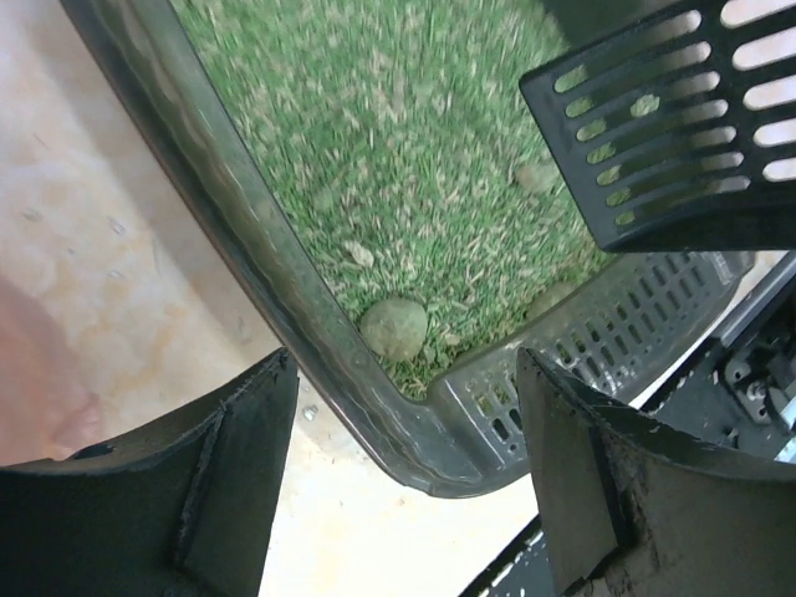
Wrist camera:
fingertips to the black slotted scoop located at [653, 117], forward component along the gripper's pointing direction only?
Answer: 3.8 inches
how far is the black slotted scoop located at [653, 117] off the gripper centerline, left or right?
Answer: 3.8 inches to the right
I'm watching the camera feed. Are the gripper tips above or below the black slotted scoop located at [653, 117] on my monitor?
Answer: below
